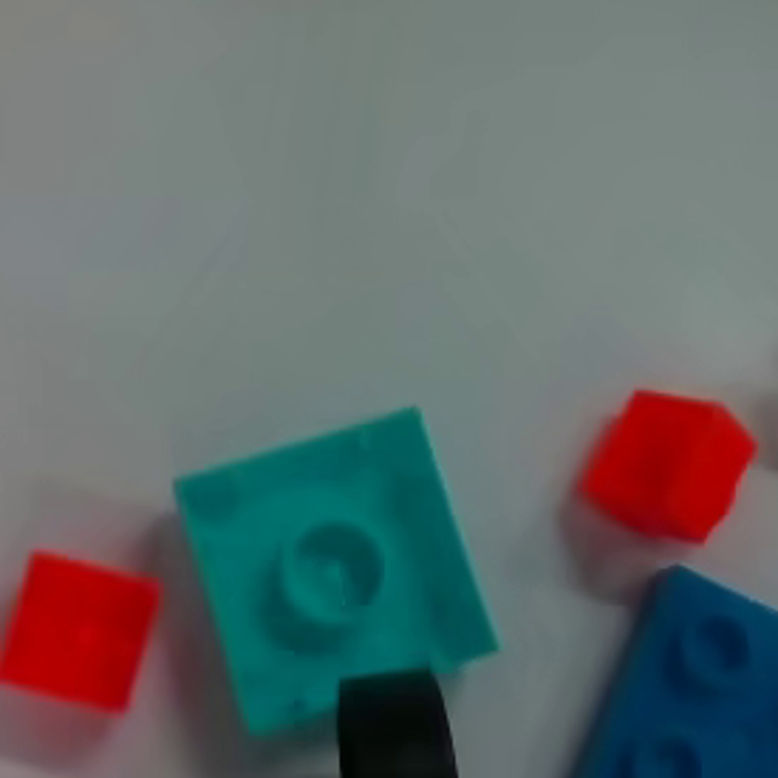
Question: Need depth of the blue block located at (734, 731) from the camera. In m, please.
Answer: 0.208m

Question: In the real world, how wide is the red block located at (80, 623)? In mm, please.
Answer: 15mm

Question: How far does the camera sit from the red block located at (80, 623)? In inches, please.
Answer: 7.8in

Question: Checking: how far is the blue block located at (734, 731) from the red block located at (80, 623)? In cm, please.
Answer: 7.9cm

